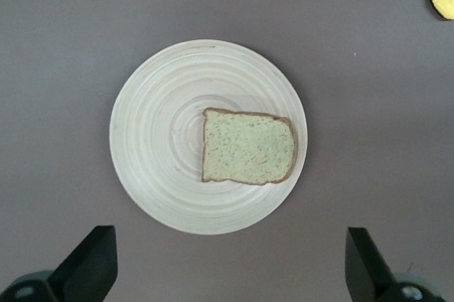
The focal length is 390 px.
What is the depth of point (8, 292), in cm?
10.4
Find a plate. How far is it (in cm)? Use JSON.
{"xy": [195, 76], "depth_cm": 59.9}
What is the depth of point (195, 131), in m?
0.620
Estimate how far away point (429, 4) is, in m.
0.625
